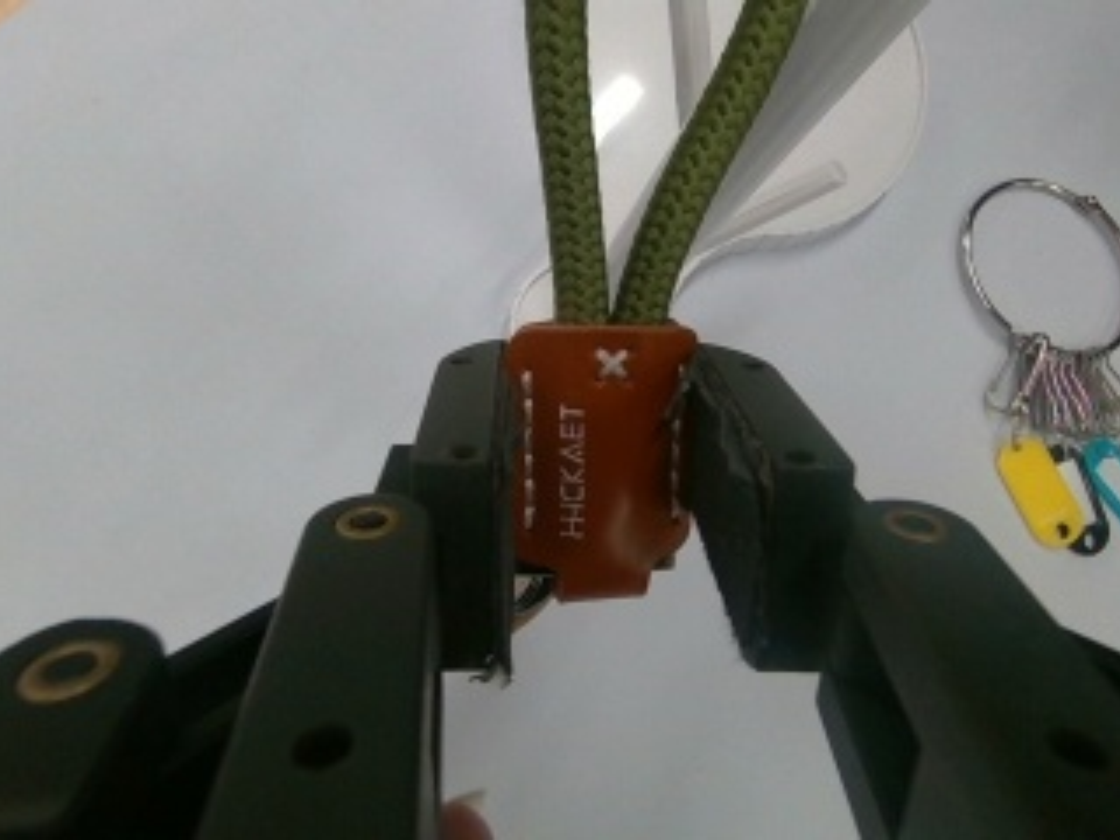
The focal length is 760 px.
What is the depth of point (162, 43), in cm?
27.9
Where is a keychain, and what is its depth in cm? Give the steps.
Location: (1062, 393)
Edge pixels: (1035, 179), (1100, 548)
Apparent size = sqrt((1100 - 1035)^2 + (548 - 179)^2) = 375 px
True size: about 16.7 cm
Depth = focal length * true size / apparent size = 760 * 16.7 / 375 = 33.8 cm
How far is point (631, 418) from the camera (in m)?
0.102
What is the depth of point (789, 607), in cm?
8.0
